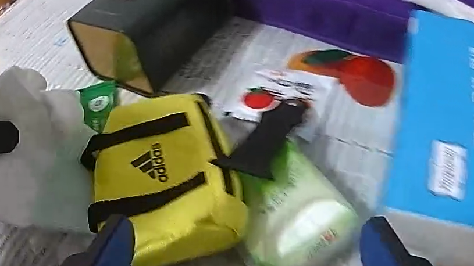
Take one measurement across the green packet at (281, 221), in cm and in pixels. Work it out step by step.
True size ≈ 5.2 cm
Endpoints: (244, 250), (330, 184)
Size in the image = sqrt((330 - 244)^2 + (250 - 184)^2) = 108 px
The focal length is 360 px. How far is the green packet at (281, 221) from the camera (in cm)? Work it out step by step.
Depth = focal length * true size / size in the image = 360 * 5.2 / 108 = 17.3 cm
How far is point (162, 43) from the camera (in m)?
0.245
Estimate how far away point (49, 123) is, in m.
0.187
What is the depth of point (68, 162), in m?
0.193
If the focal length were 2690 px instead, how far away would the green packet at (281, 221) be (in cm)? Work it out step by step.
Depth = focal length * true size / size in the image = 2690 * 5.2 / 108 = 129.5 cm
